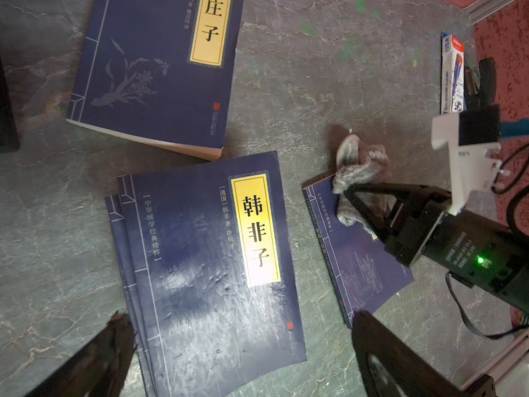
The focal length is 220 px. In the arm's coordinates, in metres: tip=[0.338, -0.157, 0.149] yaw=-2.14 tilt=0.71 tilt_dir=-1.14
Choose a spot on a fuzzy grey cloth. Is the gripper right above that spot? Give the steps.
Fuzzy grey cloth: at (363, 164)
Going straight down, the gripper lands at: (197, 278)
Error right in the image ≈ 0.203 m
Error up in the image ≈ 0.105 m
Image right, in the arm's axes = (cos(yaw), sin(yaw)) = (cos(-2.14), sin(-2.14)) = (-0.539, -0.842)
Image up, in the arm's axes = (-sin(yaw), cos(yaw)) = (0.842, -0.539)
Move = error right · image right + error up · image up = 0.203 · (-0.539, -0.842) + 0.105 · (0.842, -0.539) = (-0.021, -0.228) m
Goal = tip + move = (0.338, -0.157) + (-0.021, -0.228) = (0.317, -0.385) m
Length of the move = √((-0.021)² + (-0.228)²) = 0.229 m
Lined up (within 0.02 m)? 0.229 ≥ 0.02, so no
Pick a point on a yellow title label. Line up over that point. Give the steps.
Yellow title label: at (211, 25)
Going straight down, the gripper lands at: (197, 278)
Error right in the image ≈ 0.016 m
Error up in the image ≈ 0.224 m
Image right, in the arm's axes = (cos(yaw), sin(yaw)) = (cos(-2.14), sin(-2.14)) = (-0.539, -0.842)
Image up, in the arm's axes = (-sin(yaw), cos(yaw)) = (0.842, -0.539)
Move = error right · image right + error up · image up = 0.016 · (-0.539, -0.842) + 0.224 · (0.842, -0.539) = (0.180, -0.134) m
Goal = tip + move = (0.338, -0.157) + (0.180, -0.134) = (0.518, -0.291) m
Length of the move = √(0.180² + (-0.134)²) = 0.224 m
Lined up before moving (within 0.02 m)? 0.224 ≥ 0.02, so no
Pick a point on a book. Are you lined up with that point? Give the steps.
Book: at (154, 81)
Going straight down, the gripper lands at: (197, 278)
Error right in the image ≈ -0.035 m
Error up in the image ≈ 0.162 m
Image right, in the arm's axes = (cos(yaw), sin(yaw)) = (cos(-2.14), sin(-2.14)) = (-0.539, -0.842)
Image up, in the arm's axes = (-sin(yaw), cos(yaw)) = (0.842, -0.539)
Move = error right · image right + error up · image up = -0.035 · (-0.539, -0.842) + 0.162 · (0.842, -0.539) = (0.155, -0.058) m
Goal = tip + move = (0.338, -0.157) + (0.155, -0.058) = (0.493, -0.215) m
Length of the move = √(0.155² + (-0.058)²) = 0.165 m
Lined up (within 0.02 m)? 0.165 ≥ 0.02, so no
